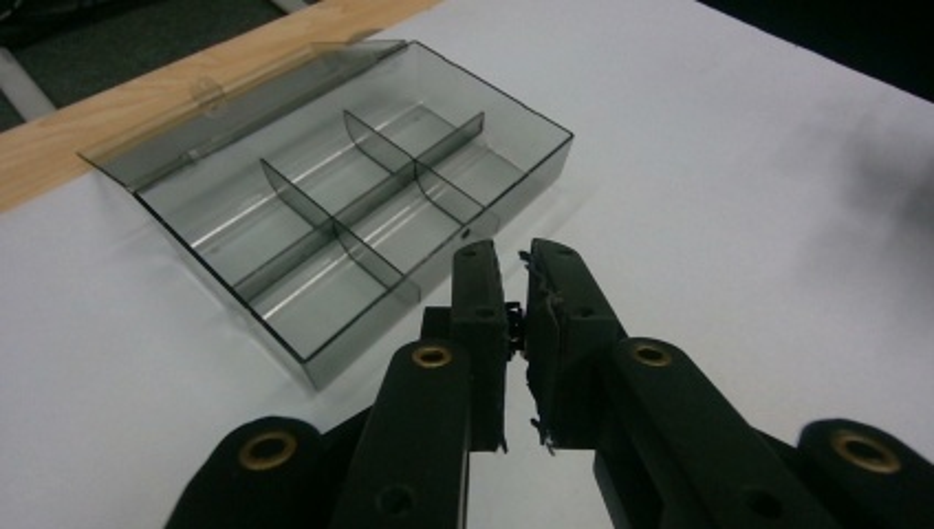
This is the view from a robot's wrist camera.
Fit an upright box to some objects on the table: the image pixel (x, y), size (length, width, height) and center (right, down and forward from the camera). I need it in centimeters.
- clear plastic compartment box: [322, 199]; [21.8, 18.2, 4.5]; [-8.1, -6.6, 27.1] cm

